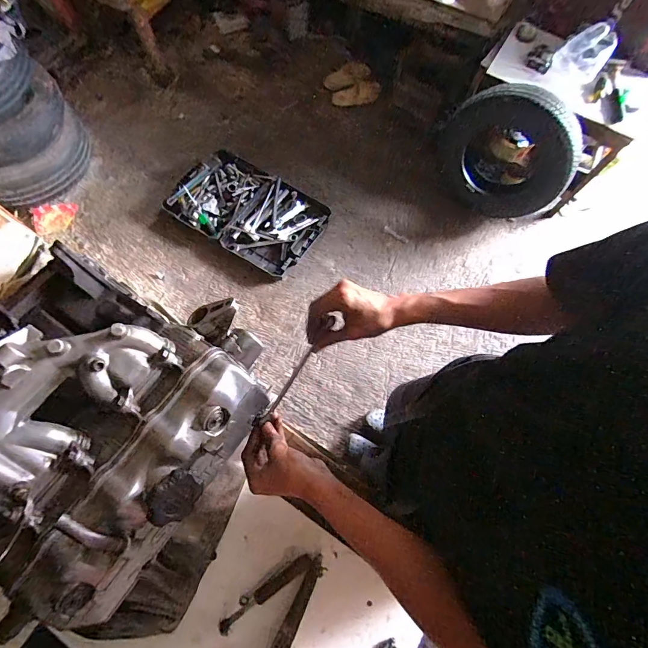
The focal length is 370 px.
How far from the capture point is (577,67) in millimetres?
1259

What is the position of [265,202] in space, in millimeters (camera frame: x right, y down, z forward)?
(-252, -524, 1601)

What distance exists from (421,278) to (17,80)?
1661 mm

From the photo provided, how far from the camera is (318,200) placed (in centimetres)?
166.0

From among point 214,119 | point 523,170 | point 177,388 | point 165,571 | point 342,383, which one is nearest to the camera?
point 177,388

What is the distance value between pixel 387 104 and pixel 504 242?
843mm

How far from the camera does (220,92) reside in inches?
70.86

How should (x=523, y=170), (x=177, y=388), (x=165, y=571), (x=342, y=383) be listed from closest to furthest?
(x=177, y=388)
(x=165, y=571)
(x=342, y=383)
(x=523, y=170)

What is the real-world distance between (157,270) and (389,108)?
1287 millimetres

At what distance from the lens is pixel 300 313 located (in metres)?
1.499

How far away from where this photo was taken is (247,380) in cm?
47.4

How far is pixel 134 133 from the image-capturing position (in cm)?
169.9

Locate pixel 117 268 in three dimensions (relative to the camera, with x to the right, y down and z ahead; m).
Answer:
(-0.833, -0.223, 1.505)

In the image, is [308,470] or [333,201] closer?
[308,470]

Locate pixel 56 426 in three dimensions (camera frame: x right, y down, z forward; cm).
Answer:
(-30.3, 11.6, 42.2)

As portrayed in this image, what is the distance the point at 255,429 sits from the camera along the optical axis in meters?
0.522

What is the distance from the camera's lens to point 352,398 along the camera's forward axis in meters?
1.391

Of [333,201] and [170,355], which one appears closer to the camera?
[170,355]

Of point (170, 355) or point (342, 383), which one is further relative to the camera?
point (342, 383)

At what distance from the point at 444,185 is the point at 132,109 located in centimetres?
145.9

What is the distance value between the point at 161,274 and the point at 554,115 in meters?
1.574

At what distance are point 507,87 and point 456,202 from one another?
471 mm

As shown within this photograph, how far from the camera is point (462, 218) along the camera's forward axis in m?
1.685
